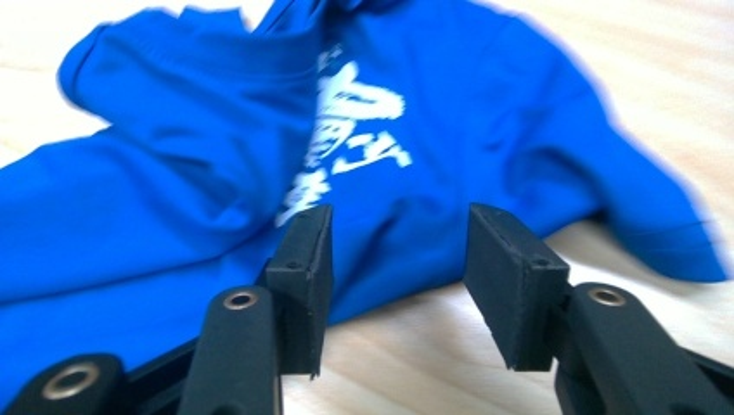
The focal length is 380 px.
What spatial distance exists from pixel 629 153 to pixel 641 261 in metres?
0.040

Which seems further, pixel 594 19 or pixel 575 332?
pixel 594 19

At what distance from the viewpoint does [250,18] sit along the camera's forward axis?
205mm

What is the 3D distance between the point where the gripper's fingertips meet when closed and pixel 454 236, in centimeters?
1.8

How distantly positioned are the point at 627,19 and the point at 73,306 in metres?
0.266

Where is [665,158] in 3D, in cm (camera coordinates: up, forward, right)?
(2.0, 15.0, 12.1)

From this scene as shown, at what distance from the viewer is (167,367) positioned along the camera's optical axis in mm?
63

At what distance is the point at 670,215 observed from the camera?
12.0 cm

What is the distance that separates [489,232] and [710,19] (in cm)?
20.3

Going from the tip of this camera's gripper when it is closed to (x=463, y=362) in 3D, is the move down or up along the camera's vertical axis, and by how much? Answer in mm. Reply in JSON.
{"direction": "down", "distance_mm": 40}

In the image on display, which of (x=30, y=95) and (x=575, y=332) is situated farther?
(x=30, y=95)

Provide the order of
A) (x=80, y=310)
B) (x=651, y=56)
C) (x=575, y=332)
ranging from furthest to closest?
(x=651, y=56)
(x=80, y=310)
(x=575, y=332)

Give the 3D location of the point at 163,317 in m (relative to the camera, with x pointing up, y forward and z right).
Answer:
(-0.031, 0.108, -0.058)

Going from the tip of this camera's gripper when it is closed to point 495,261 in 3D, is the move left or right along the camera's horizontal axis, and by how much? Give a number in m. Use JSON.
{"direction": "right", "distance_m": 0.018}

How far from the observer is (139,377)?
0.060 meters

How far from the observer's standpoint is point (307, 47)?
0.522 feet

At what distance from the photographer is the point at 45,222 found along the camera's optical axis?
12.2cm

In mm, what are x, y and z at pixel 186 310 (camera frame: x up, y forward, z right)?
(-30, 109, -52)

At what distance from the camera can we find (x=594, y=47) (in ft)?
0.596

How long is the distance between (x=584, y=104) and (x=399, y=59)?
0.255ft

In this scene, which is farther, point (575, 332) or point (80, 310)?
point (80, 310)

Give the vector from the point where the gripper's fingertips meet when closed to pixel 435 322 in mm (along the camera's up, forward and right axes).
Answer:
(-30, 12, 14)

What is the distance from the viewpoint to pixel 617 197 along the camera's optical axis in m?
0.114

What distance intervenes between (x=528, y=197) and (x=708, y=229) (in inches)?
2.46

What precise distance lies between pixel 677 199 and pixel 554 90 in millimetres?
62

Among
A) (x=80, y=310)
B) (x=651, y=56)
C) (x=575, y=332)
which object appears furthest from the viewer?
(x=651, y=56)

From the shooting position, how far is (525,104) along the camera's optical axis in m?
0.147
